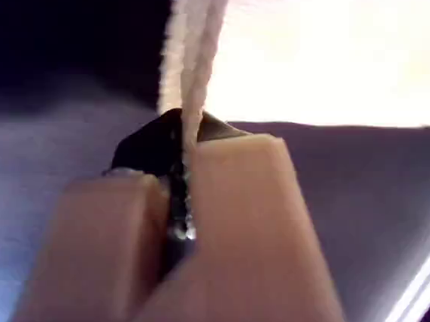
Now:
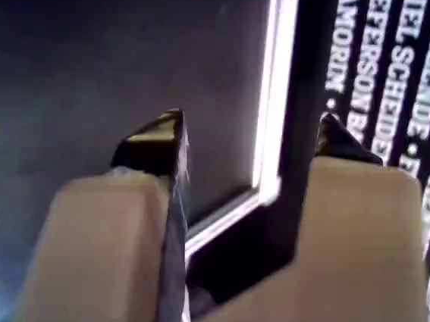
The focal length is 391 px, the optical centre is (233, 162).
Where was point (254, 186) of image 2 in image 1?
out of view
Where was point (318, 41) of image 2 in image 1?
out of view
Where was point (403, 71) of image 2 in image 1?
out of view
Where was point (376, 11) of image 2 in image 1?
out of view
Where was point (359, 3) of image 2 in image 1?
out of view
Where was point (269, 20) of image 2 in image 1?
out of view
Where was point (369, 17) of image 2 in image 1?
out of view
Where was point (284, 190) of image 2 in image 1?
out of view
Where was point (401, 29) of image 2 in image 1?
out of view
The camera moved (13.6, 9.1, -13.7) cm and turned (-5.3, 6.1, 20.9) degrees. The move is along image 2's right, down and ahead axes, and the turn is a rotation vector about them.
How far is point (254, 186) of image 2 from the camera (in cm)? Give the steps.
Same point in image 1: out of view, so can't triangulate
Depth ≈ 66.4 cm
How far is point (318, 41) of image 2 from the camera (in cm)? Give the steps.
Same point in image 1: out of view, so can't triangulate
Depth ≈ 59.2 cm
